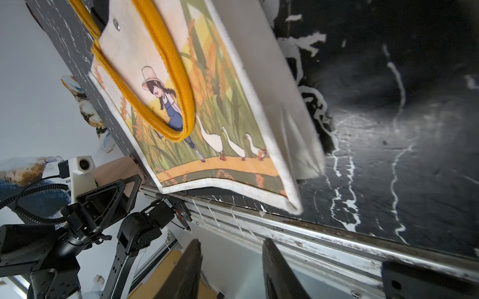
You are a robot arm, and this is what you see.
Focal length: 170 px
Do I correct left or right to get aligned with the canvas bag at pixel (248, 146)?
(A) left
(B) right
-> B
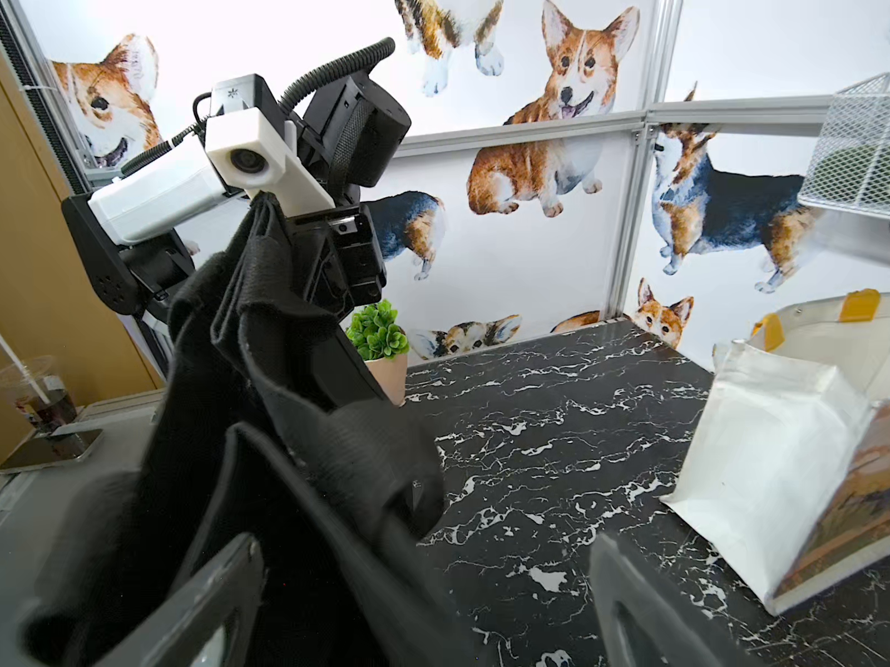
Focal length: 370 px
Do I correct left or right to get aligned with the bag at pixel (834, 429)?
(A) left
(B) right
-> B
